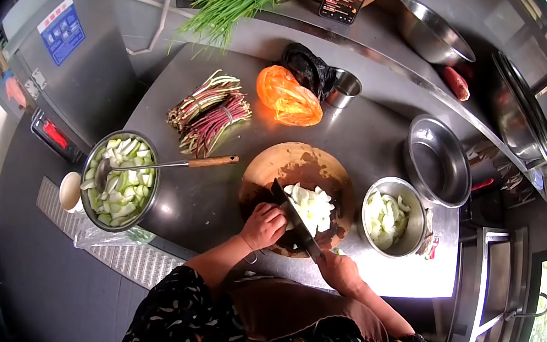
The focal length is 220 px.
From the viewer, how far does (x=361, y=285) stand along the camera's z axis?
373mm

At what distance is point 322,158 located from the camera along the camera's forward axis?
2.115 feet

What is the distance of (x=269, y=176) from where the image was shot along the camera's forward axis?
603 millimetres

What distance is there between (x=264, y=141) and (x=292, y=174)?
14.4 cm

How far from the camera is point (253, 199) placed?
0.564 metres

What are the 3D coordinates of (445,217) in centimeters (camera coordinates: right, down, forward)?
(73.7, 20.8, 70.7)

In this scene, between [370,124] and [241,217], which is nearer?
[241,217]

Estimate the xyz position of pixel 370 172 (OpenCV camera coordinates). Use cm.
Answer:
(33.8, 0.4, 71.4)

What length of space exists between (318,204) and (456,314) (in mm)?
1243

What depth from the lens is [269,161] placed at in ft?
2.028

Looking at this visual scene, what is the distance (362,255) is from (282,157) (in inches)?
15.54

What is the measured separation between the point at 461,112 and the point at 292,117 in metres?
0.529

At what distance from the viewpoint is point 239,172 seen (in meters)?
0.626

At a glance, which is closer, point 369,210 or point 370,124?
point 369,210

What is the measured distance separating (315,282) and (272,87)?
61.4 cm

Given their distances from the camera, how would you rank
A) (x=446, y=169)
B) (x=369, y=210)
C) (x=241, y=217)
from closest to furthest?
1. (x=241, y=217)
2. (x=369, y=210)
3. (x=446, y=169)

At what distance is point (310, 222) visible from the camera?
1.814ft

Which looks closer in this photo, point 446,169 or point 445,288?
point 445,288

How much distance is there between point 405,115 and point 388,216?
534mm

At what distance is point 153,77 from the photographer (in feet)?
3.031

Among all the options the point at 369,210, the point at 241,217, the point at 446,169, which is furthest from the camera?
the point at 446,169

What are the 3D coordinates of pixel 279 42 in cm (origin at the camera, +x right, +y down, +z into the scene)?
(1.2, -48.7, 72.1)

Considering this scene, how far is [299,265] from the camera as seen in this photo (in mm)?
568
